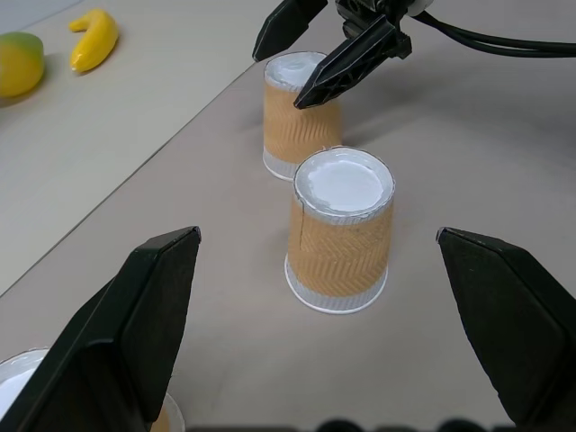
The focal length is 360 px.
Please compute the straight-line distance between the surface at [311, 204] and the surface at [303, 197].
Best guess: 6 mm.
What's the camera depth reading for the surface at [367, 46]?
238 mm or so.
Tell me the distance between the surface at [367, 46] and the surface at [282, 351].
Roughly 206 mm.
